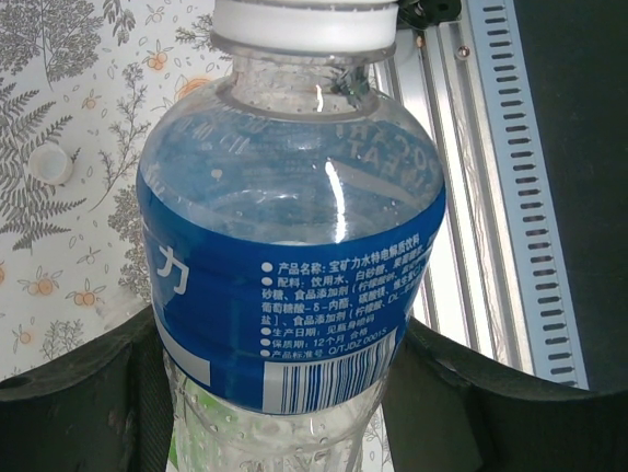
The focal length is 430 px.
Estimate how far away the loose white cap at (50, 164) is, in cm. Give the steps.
Actual size ≈ 3.0 cm
Edge pixels: (37, 178), (64, 151)
Size in the image = √((64 - 37)² + (178 - 151)²) = 38 px
Depth = focal length · actual size / size in the image = 430 · 3.0 / 38 = 33.9 cm
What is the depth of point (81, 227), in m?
0.348
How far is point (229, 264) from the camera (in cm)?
6.8
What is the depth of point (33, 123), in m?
0.357
